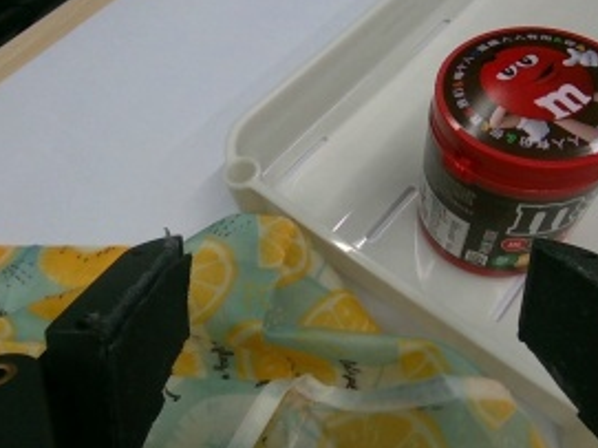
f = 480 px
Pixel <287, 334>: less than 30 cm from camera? yes
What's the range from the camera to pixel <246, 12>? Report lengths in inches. I'd estimate 12.9 in.
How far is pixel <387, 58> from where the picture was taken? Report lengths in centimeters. 27.8 cm or so.
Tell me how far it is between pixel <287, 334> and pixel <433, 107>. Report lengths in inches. I'd say 3.5 in.
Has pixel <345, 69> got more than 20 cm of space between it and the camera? yes
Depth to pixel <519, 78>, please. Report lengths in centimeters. The depth is 15.3 cm.
